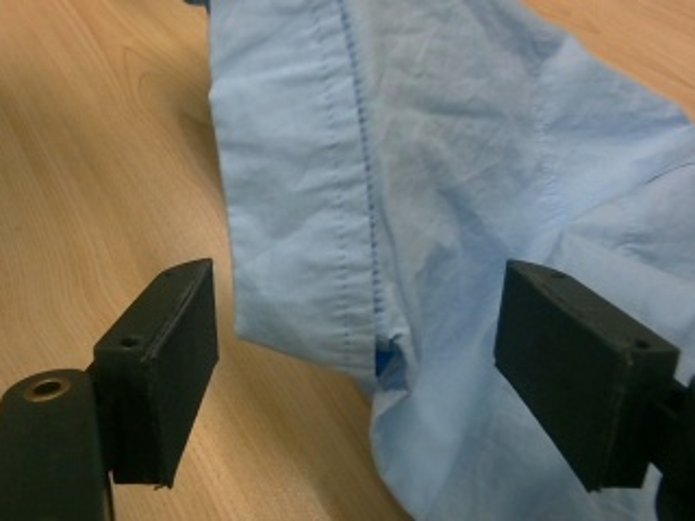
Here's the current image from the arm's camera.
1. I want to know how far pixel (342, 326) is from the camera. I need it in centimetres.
9.0
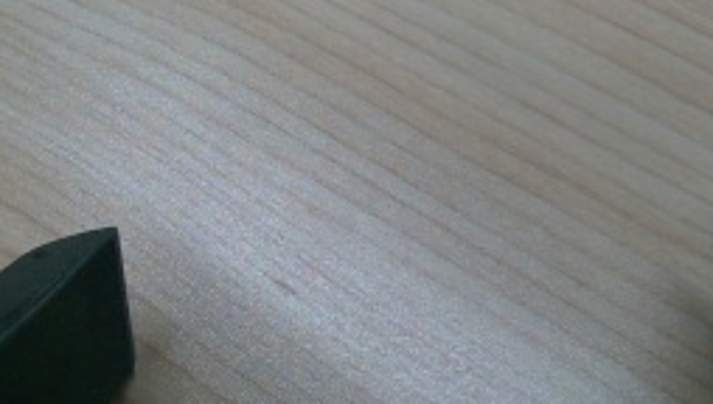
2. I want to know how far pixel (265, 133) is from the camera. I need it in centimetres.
11.6
